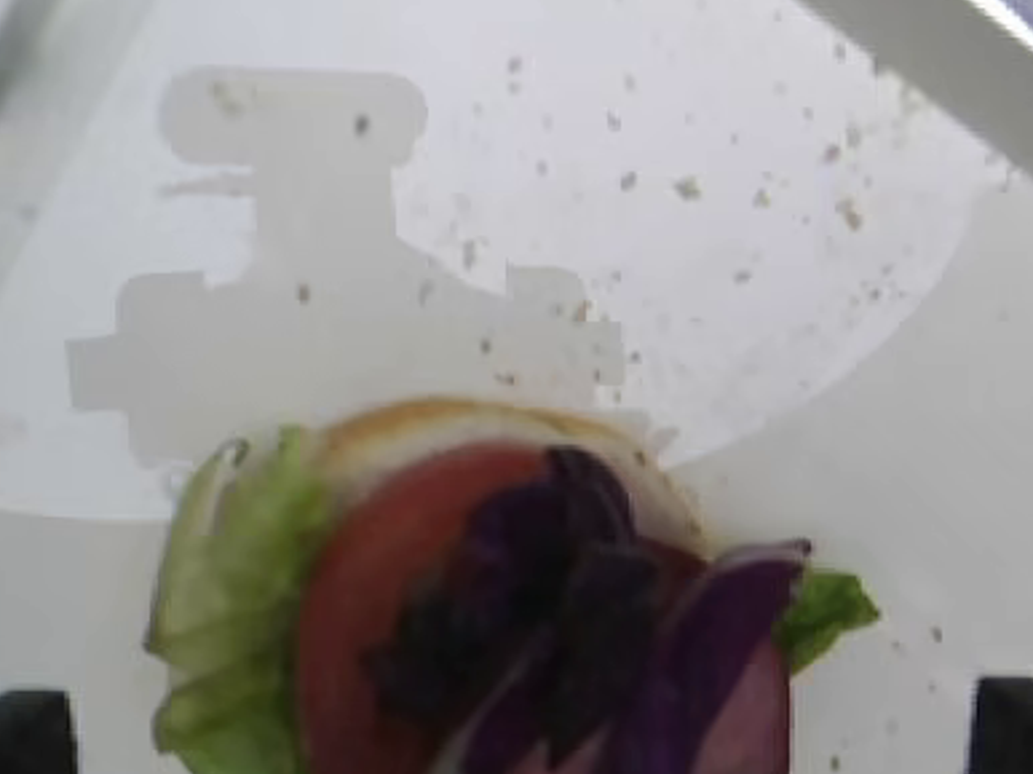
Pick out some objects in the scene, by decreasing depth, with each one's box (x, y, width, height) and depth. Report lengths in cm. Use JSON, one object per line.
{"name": "green lettuce leaf", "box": [776, 568, 104, 107], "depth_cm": 21.2}
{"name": "bread bun", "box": [321, 396, 388, 161], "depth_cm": 19.7}
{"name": "purple cabbage piece", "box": [367, 447, 278, 284], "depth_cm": 17.8}
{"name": "purple cabbage piece", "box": [541, 546, 120, 223], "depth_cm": 17.1}

